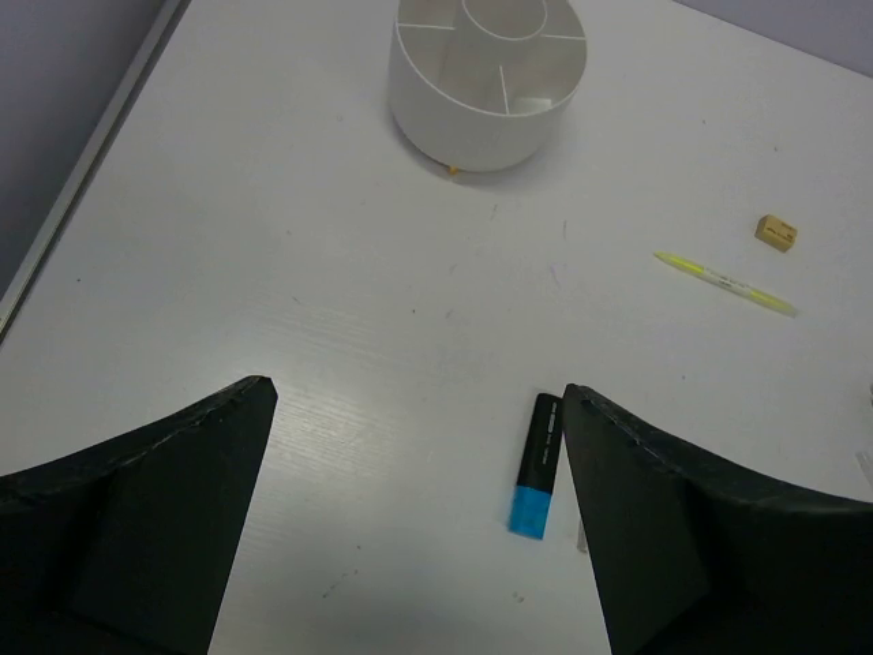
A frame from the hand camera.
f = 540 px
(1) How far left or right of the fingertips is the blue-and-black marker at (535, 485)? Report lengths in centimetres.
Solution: right by 8 cm
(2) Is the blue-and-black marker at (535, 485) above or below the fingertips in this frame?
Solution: below
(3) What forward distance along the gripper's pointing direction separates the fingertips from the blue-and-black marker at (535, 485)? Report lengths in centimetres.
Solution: around 8 cm
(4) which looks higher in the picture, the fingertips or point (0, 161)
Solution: point (0, 161)
